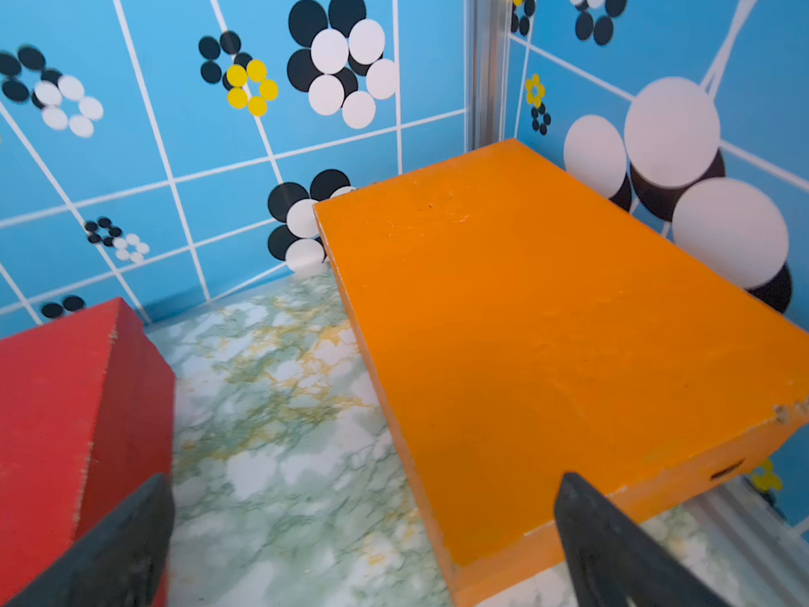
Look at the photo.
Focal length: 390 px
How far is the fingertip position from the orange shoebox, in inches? around 8.3 inches
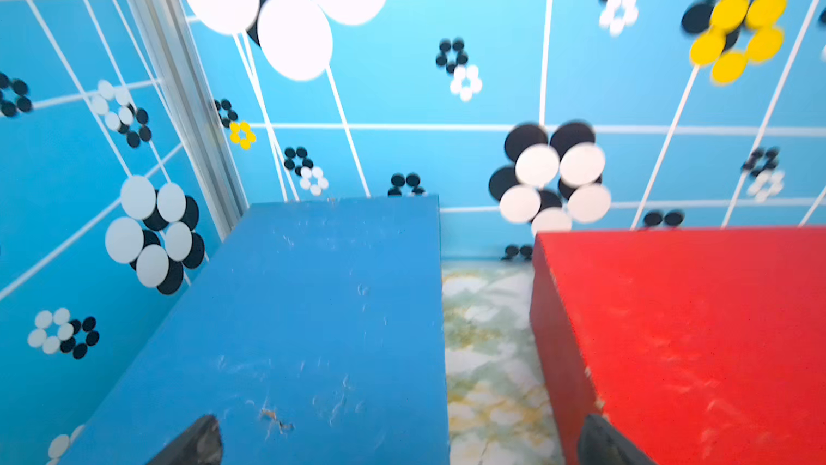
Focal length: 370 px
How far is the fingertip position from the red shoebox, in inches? around 11.0 inches
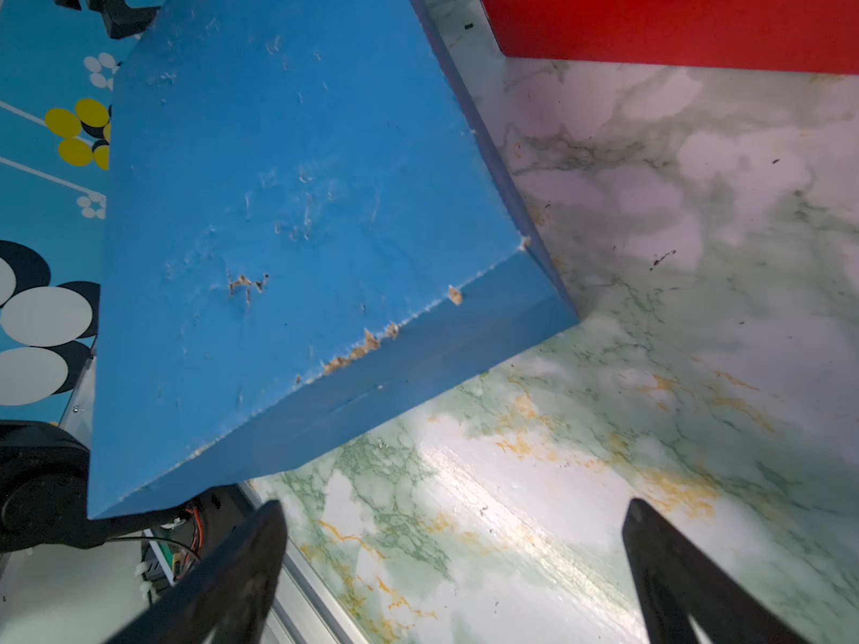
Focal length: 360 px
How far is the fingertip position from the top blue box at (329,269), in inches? around 3.4 inches
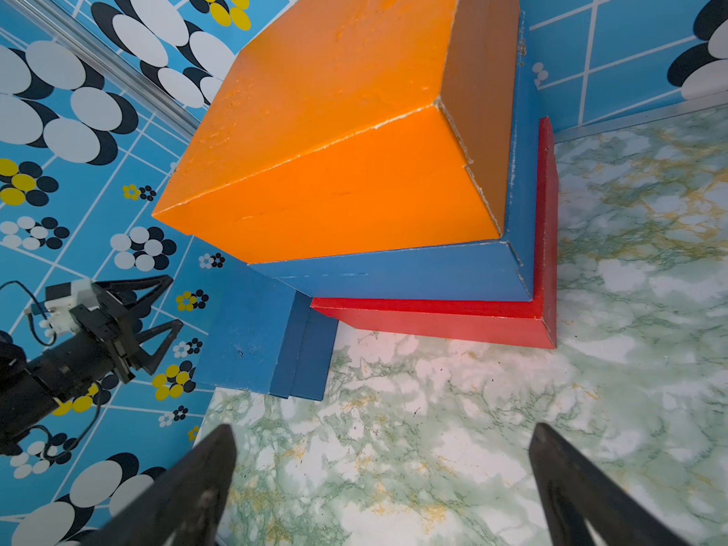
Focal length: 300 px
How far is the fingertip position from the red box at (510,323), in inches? around 10.5 inches
